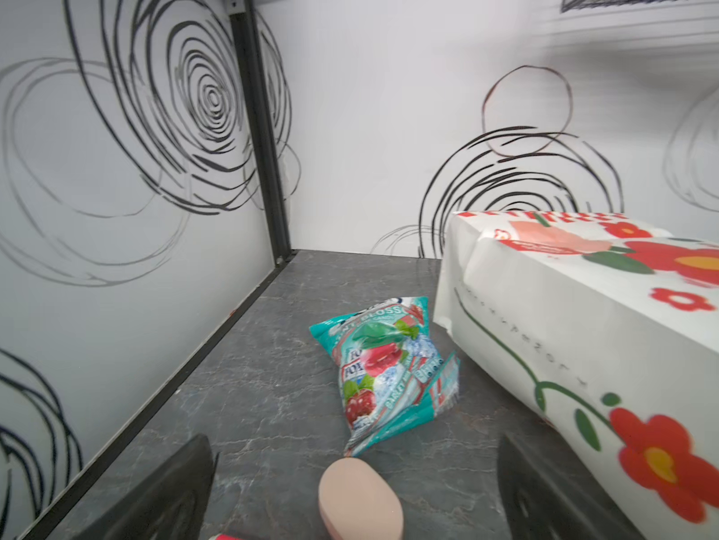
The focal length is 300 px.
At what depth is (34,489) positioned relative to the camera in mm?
243

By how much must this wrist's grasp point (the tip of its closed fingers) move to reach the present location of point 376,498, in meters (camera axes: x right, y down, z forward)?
(0.012, 0.085, 0.096)

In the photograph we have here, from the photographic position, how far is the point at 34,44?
23.4 centimetres

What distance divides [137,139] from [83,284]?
149mm

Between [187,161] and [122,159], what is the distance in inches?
3.41

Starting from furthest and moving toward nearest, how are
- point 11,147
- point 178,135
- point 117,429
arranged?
point 178,135, point 117,429, point 11,147

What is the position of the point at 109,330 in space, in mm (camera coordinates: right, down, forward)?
(-249, 57, 297)

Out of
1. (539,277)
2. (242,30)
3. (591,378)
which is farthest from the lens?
(242,30)

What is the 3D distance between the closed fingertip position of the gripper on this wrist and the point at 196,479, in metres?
0.046

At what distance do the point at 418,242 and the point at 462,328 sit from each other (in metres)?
0.299

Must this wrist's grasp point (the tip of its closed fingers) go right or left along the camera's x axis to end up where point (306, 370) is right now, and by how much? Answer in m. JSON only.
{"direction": "left", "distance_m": 0.055}

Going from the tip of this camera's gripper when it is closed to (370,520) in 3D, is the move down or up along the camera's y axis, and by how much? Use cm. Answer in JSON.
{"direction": "down", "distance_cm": 9.0}

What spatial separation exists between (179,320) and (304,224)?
293mm

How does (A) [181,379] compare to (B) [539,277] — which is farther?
(A) [181,379]

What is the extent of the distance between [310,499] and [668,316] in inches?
9.12

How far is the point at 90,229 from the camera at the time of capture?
0.277m

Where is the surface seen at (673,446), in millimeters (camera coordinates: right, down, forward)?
(134, 71, 129)

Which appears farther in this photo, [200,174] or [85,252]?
[200,174]

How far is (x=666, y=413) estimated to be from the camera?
131 mm

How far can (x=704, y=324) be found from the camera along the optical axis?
129mm

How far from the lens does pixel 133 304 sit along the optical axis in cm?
32.0

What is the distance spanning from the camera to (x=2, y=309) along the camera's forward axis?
0.221 m

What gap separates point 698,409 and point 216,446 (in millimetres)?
294

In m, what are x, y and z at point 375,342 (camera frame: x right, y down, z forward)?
(0.014, 0.060, 0.265)

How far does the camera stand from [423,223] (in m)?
0.554

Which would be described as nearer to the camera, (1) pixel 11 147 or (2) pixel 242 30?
(1) pixel 11 147

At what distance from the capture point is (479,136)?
1.578 feet
